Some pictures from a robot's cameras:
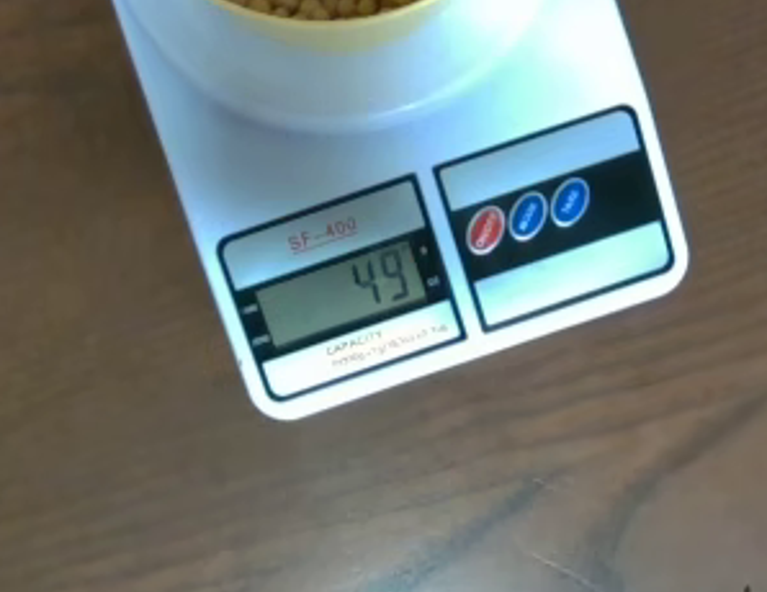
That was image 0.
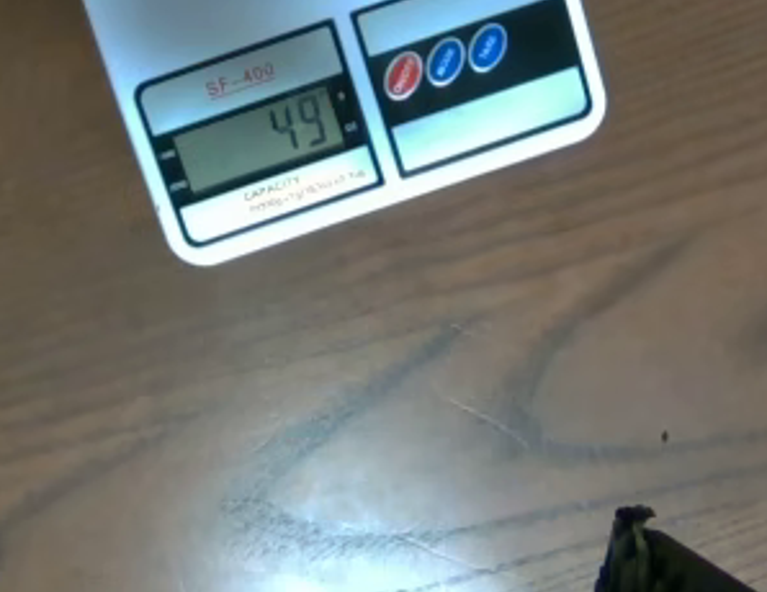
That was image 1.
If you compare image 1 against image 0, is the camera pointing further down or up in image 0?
up
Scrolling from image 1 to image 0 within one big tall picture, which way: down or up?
up
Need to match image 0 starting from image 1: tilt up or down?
up
